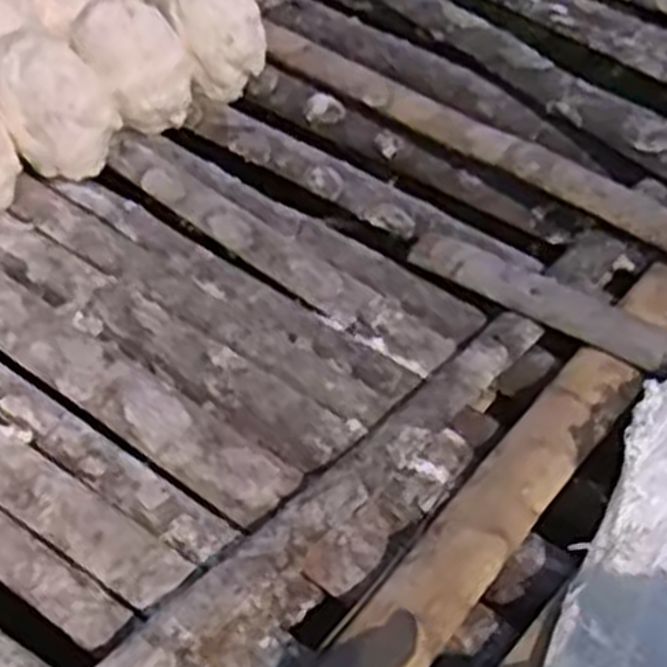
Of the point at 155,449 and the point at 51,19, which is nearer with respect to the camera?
the point at 155,449

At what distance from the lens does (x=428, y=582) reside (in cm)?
60.8

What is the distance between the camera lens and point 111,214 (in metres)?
0.835

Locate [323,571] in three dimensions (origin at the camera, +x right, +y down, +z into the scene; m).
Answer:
(-0.006, 0.145, 0.640)

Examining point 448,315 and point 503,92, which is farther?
point 503,92

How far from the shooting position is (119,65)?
85.7cm

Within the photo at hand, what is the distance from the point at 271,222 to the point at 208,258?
6.2cm

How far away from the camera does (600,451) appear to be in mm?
684

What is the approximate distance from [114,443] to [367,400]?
17.1 cm

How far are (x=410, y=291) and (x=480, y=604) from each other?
252 mm

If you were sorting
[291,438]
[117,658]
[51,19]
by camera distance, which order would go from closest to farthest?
[117,658], [291,438], [51,19]

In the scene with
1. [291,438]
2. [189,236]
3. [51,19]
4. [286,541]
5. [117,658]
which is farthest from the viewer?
[51,19]

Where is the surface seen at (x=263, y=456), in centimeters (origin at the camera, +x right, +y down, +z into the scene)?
(-4.5, 8.0, 68.9)

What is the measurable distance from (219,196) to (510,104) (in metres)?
0.257

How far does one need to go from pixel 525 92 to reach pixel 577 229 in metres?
0.146

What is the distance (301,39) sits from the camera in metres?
0.988

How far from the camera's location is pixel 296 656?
1.951 feet

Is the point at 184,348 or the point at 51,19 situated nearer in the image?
the point at 184,348

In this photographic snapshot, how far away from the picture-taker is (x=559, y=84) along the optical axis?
35.61 inches

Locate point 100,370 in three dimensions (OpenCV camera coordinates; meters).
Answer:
(-0.160, 0.026, 0.731)

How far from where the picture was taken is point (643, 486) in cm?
63.8

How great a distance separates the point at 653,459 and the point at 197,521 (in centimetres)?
28.0

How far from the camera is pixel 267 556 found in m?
0.618
